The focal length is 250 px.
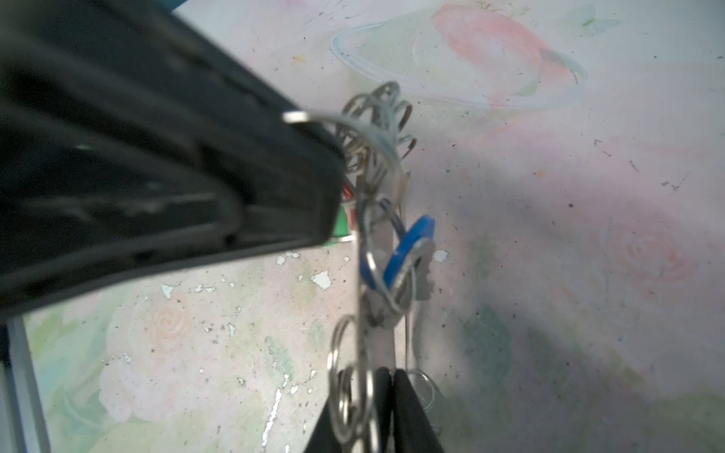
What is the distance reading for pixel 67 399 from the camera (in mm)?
204

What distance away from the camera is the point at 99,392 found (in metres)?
0.20

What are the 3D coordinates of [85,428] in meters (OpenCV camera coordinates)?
(-0.216, 0.136, 0.194)

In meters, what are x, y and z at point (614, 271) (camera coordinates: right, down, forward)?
(0.169, 0.022, 0.176)

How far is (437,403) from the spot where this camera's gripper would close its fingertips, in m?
0.10

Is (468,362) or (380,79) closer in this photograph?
(468,362)

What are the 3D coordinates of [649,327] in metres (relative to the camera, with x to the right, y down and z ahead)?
(0.178, 0.053, 0.161)

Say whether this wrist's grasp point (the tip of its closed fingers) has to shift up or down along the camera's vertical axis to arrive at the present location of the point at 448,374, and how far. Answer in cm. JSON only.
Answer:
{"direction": "down", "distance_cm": 3.4}

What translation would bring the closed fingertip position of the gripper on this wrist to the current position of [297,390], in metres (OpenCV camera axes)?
(-0.049, 0.050, 0.085)

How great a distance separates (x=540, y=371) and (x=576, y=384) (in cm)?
2.0

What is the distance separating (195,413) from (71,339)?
0.476ft

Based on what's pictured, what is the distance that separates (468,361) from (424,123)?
0.20 metres

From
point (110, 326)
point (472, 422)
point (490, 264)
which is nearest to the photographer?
point (472, 422)

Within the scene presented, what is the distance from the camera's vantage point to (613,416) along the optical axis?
0.485 feet

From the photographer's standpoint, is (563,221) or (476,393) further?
(563,221)

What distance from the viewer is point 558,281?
179 millimetres

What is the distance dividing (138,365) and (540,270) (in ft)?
1.04

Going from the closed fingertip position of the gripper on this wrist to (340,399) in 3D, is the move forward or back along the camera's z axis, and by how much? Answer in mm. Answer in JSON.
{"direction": "back", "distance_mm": 17}

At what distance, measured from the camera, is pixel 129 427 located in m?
0.19

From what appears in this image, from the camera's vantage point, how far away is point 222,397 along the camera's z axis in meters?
0.18

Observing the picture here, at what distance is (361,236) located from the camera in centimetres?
6.3

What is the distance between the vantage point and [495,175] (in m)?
0.22

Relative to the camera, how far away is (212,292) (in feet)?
0.71

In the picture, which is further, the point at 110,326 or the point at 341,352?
the point at 110,326

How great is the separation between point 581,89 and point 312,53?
29.0cm

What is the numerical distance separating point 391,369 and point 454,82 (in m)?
0.27

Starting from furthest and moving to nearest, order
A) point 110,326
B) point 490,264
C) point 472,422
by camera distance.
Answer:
point 110,326 → point 490,264 → point 472,422
